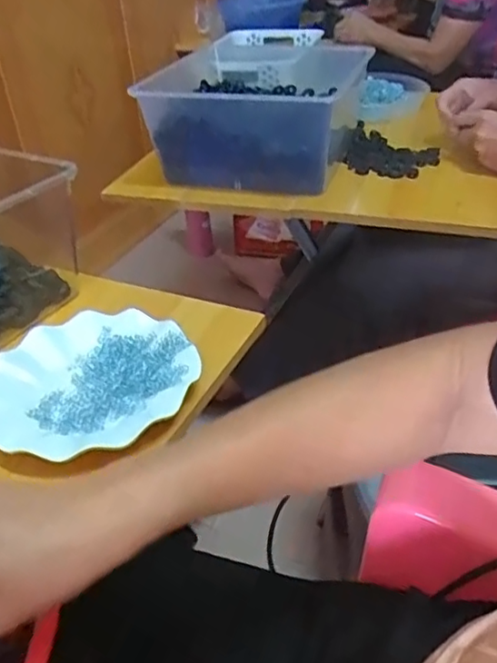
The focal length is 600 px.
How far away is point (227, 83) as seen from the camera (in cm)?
101.5

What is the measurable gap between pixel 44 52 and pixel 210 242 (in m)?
0.658

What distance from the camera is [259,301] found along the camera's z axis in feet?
5.196

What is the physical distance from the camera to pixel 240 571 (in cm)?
51.5

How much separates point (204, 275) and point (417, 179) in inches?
33.39

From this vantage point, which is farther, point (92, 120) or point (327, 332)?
point (92, 120)

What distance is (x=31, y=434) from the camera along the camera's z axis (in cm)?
48.8

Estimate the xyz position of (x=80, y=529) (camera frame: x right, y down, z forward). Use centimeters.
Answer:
(-7.9, 9.3, 28.5)

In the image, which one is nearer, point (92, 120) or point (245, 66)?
point (245, 66)

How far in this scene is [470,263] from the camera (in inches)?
34.03

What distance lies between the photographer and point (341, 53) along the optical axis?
3.145ft

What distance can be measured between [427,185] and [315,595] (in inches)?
24.30

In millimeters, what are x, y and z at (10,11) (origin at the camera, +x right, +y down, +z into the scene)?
(-525, -707, 1303)

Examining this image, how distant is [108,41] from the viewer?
1463 mm

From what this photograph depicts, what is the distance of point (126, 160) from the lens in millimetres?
1650

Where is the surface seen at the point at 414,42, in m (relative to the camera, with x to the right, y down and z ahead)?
(0.427, -0.744, 1.499)

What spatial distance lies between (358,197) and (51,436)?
0.624m

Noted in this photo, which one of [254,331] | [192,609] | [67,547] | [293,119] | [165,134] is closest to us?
[67,547]

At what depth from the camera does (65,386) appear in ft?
1.788

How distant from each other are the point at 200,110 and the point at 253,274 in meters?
0.789

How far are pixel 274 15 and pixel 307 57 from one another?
0.865m

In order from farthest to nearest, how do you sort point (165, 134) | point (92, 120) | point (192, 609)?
point (92, 120), point (165, 134), point (192, 609)

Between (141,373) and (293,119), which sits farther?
(293,119)
